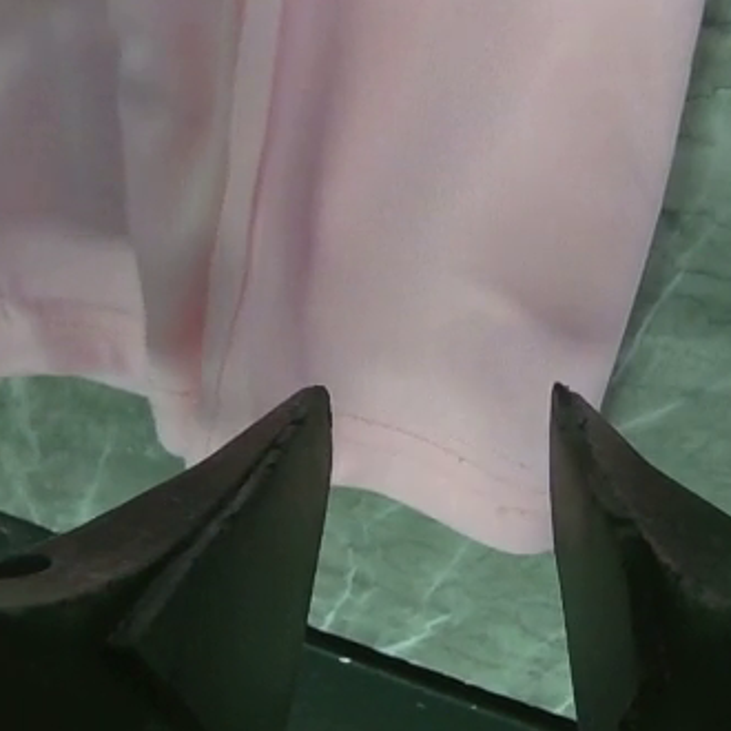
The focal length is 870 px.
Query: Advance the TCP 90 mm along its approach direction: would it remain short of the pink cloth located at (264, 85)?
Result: no
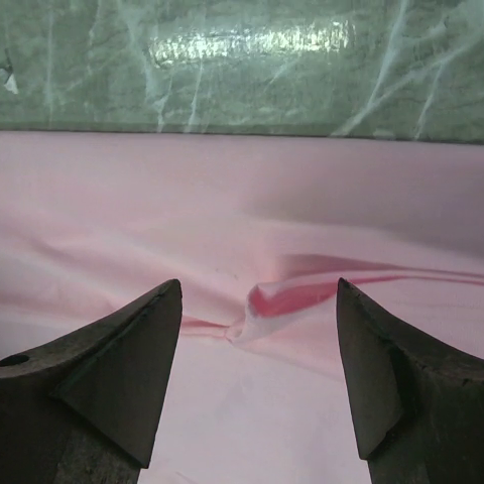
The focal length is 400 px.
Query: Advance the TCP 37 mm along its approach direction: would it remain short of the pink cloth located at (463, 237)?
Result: no
